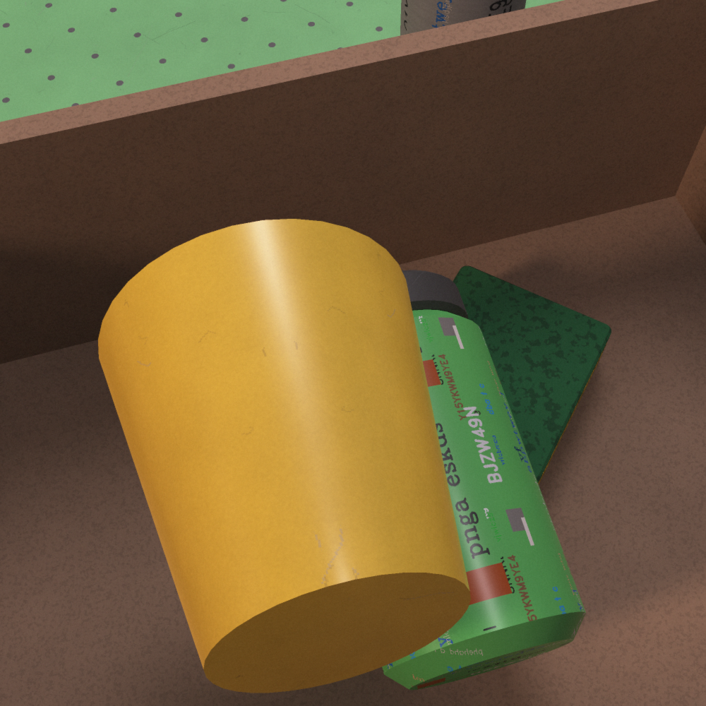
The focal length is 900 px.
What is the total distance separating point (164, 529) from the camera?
0.20 meters

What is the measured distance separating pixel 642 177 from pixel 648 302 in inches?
2.22

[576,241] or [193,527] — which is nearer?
[193,527]

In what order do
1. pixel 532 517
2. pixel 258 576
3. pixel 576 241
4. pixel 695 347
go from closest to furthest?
pixel 258 576 < pixel 532 517 < pixel 695 347 < pixel 576 241

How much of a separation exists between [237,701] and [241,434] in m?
0.16

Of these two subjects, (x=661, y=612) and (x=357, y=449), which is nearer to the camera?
(x=357, y=449)

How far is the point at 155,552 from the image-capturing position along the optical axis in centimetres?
33.5

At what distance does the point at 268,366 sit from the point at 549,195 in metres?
0.23

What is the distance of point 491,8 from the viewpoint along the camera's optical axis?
36.2cm

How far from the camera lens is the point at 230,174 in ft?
1.06

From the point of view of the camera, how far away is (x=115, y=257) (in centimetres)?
34.3

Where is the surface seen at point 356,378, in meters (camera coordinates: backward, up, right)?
(-0.200, -0.006, 0.001)

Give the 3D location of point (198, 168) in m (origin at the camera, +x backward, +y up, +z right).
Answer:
(-0.316, 0.065, -0.054)

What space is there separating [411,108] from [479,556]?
160mm

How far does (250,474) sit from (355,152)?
6.96 inches

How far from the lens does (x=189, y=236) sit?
34.4 centimetres

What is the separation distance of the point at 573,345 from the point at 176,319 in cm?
18.9

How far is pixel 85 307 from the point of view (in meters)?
0.36

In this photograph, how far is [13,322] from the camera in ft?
1.17

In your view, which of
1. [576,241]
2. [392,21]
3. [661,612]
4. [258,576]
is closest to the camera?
[258,576]

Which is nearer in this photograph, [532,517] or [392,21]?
[532,517]

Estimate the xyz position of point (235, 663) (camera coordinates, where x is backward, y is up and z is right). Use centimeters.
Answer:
(-19.4, -6.7, -2.5)

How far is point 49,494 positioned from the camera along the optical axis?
348mm
